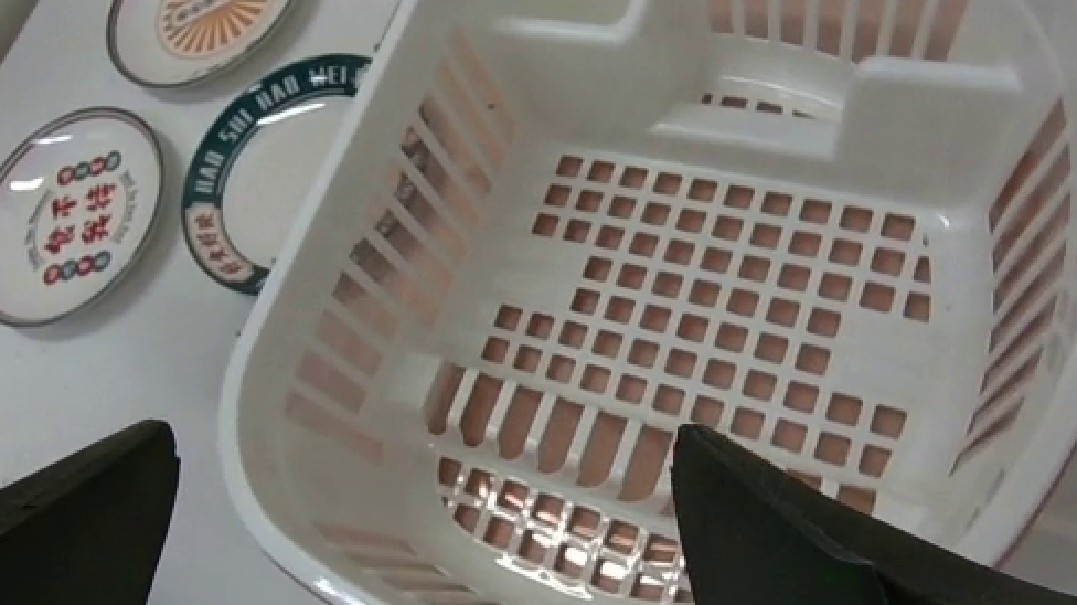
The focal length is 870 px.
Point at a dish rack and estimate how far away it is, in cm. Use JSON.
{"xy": [740, 131], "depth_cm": 49.6}
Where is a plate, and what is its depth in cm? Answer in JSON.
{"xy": [65, 219], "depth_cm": 71.7}
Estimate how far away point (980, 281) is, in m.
0.433
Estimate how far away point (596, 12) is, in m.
0.506
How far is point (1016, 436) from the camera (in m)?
0.297
